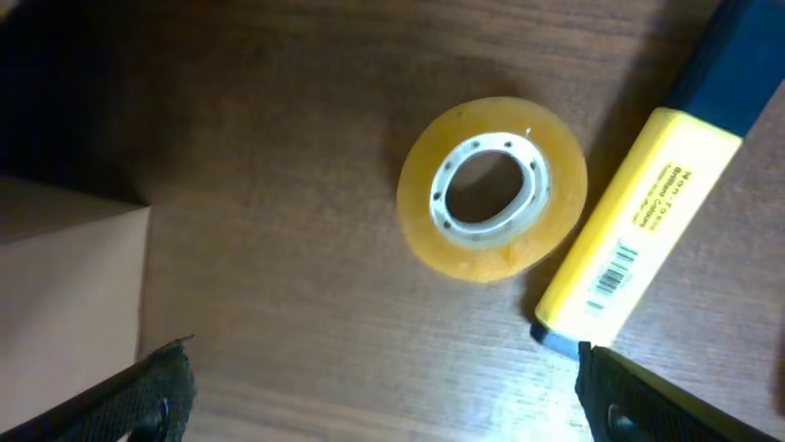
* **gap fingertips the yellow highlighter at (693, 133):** 11 centimeters.
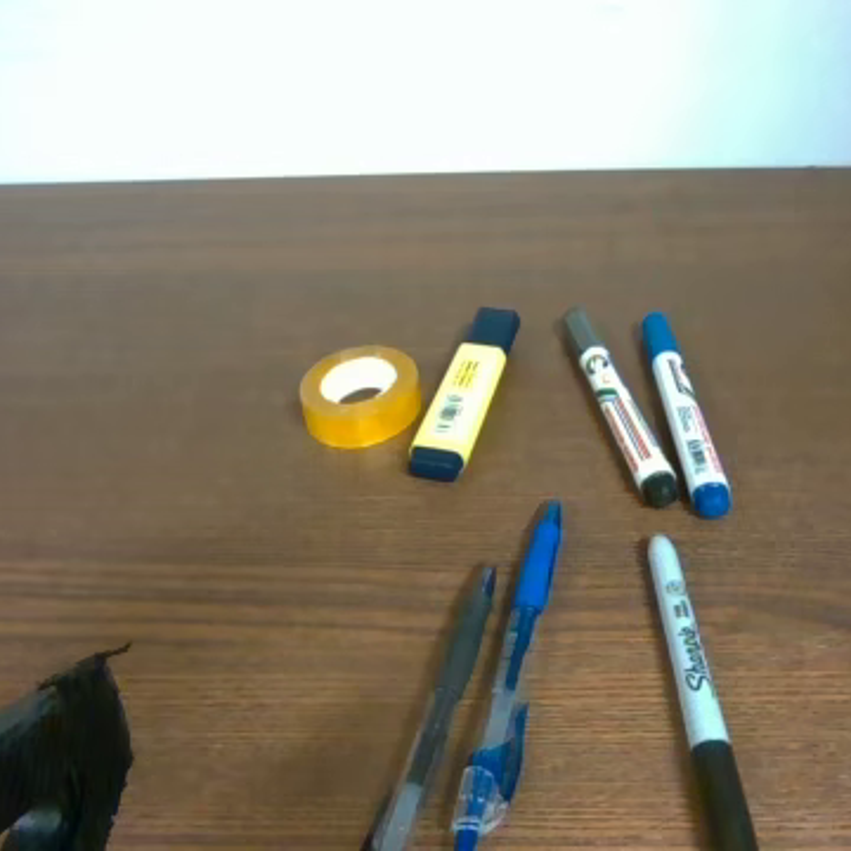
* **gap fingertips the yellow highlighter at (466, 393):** 27 centimeters.
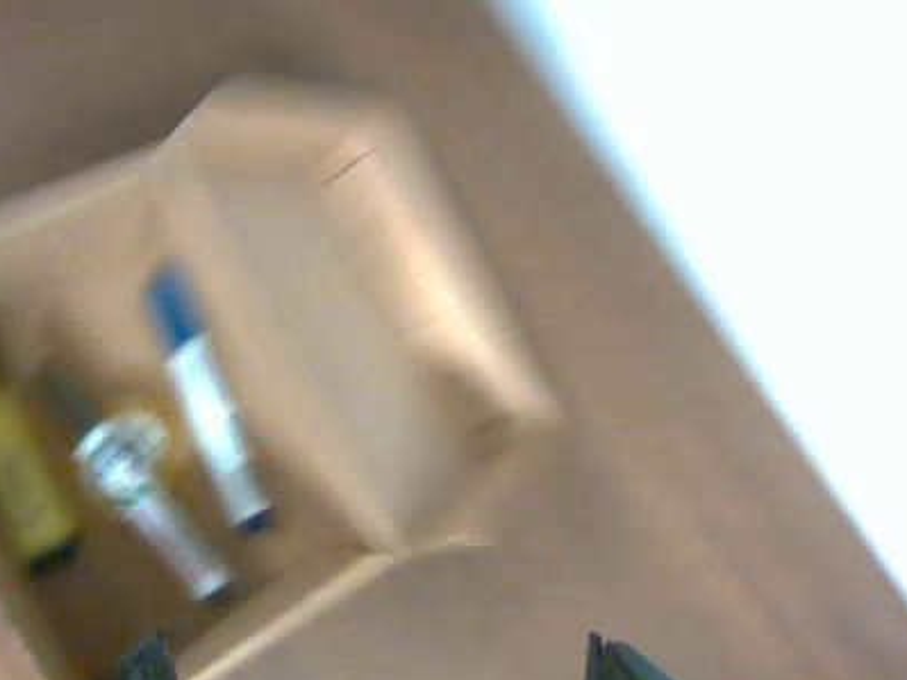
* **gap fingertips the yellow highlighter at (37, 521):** 29 centimeters.
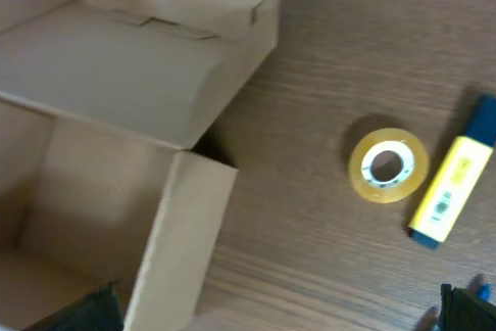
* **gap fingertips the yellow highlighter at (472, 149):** 20 centimeters.
